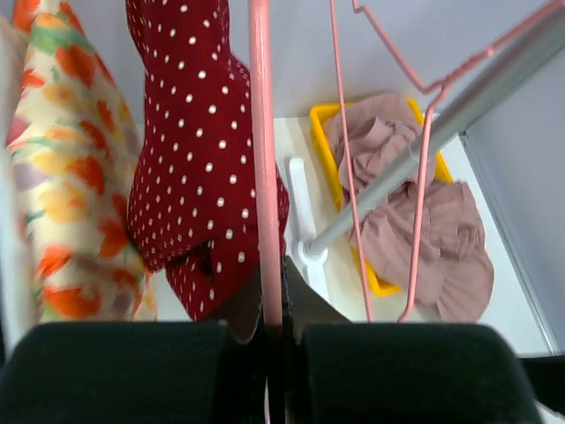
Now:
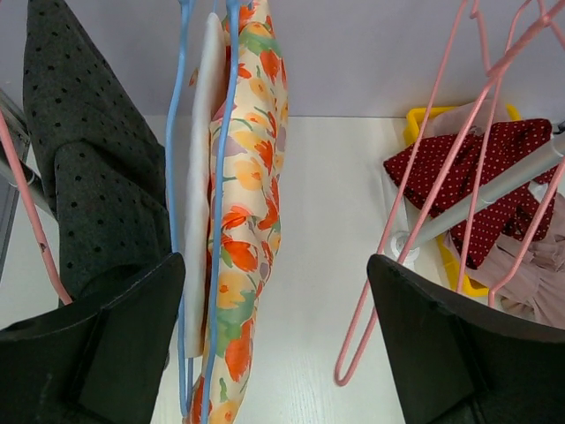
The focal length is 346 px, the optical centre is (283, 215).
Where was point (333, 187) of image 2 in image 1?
hidden
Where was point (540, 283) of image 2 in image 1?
[444, 275]
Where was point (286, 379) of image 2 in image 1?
hidden
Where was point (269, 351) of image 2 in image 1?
hidden
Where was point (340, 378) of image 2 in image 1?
hidden
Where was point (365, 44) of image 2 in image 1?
[248, 41]
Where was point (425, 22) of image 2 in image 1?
[308, 16]
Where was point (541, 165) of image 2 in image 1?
[405, 170]
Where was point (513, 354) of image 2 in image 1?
on the gripper
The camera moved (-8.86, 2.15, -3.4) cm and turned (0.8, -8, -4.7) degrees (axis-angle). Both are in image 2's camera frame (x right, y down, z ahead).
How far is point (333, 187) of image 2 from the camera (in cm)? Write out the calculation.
In image 1: hidden, so can't triangulate
Depth by eye ≈ 66.5 cm
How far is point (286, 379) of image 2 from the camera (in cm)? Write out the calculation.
In image 1: hidden, so can't triangulate
Depth by eye ≈ 53.6 cm
